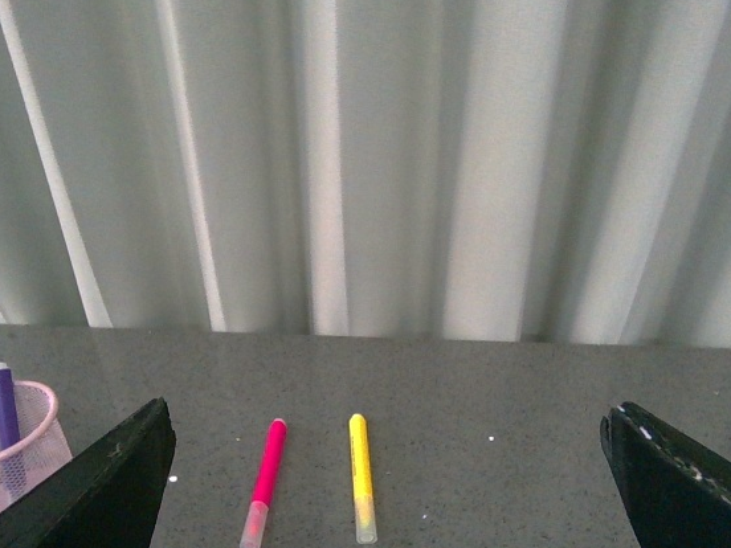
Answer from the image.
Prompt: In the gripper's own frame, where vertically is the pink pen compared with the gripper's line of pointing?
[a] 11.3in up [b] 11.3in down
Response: b

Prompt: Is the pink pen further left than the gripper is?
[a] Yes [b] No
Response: a

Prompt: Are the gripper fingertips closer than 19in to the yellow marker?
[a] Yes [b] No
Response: a

